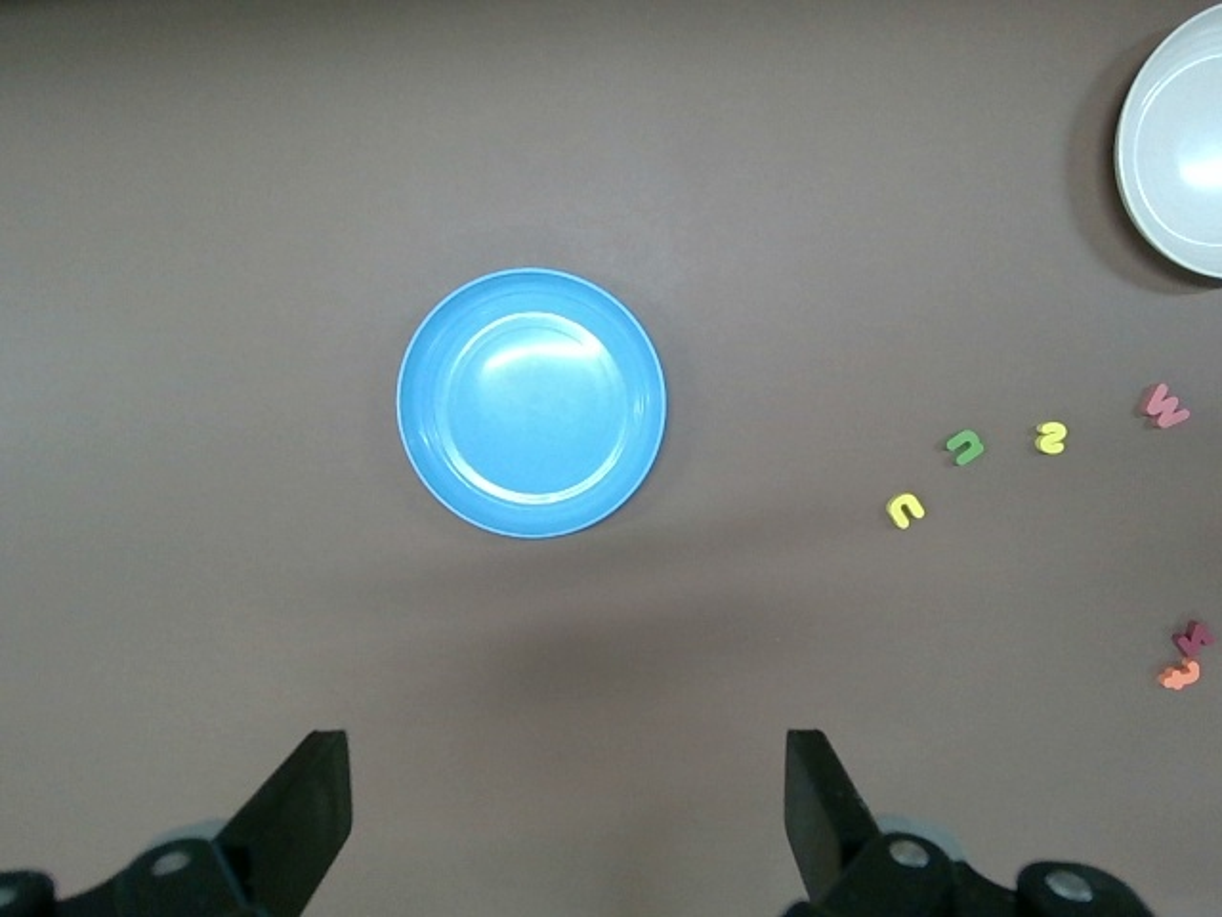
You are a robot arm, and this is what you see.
From this vantage point, how far off is the blue plate?
Answer:
Around 0.557 metres.
the blue plate how wide
Answer:
Something like 0.196 metres.
